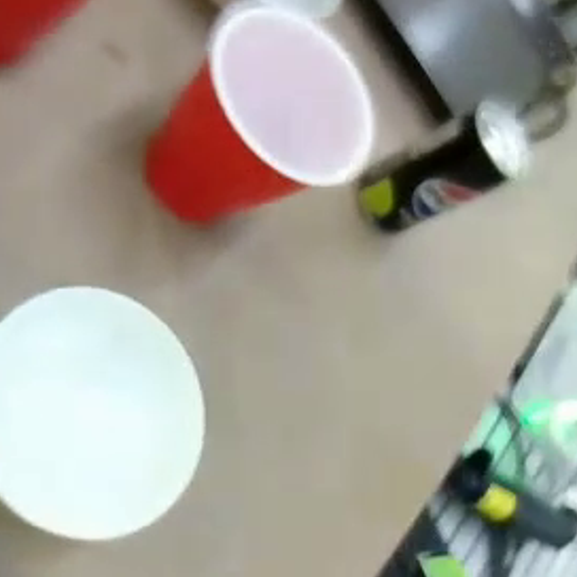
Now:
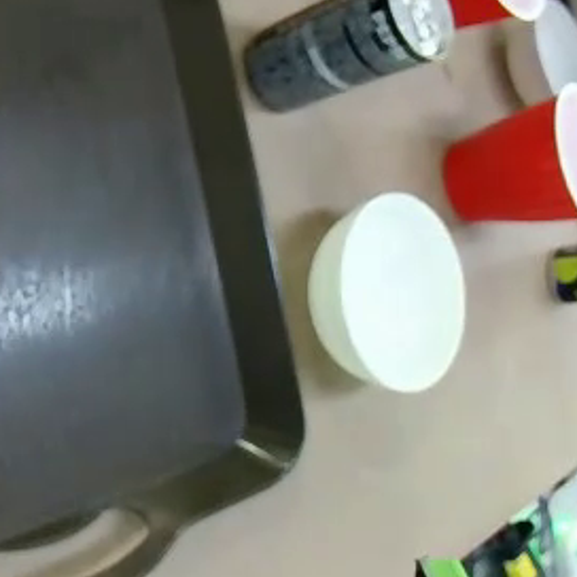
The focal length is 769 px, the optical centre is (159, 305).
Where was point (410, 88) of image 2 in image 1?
[60, 103]
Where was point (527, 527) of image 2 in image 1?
[482, 458]
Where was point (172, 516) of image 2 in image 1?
out of view
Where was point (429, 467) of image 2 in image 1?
[262, 546]
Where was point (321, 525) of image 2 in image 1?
out of view
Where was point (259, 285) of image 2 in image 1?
out of view
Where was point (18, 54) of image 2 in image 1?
out of view
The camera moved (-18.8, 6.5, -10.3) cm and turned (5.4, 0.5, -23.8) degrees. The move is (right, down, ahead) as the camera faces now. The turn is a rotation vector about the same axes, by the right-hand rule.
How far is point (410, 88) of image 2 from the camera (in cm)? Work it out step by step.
Same point in image 1: (60, 103)
Lens distortion: too large to triangulate
Depth ≈ 49.5 cm
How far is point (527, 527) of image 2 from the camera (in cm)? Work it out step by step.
Same point in image 1: (482, 458)
Lens distortion: too large to triangulate
Depth ≈ 72.2 cm
